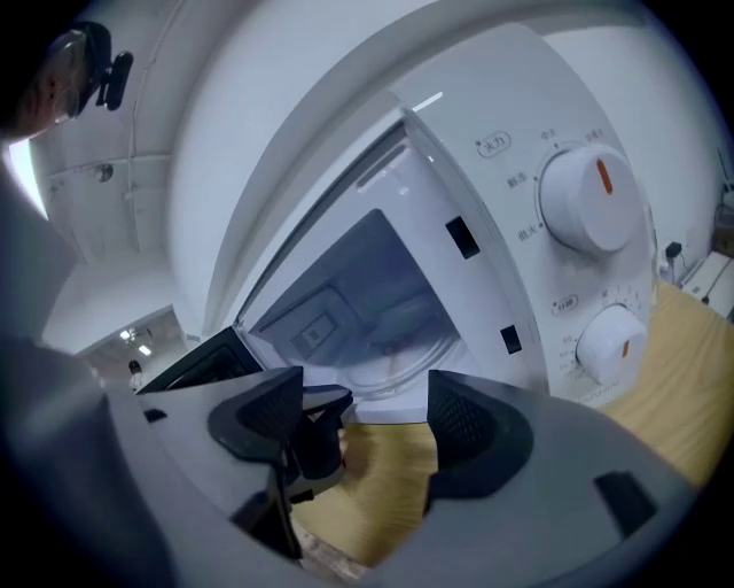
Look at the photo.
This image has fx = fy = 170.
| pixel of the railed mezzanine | Railed mezzanine not found |
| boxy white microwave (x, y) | (505,231) |
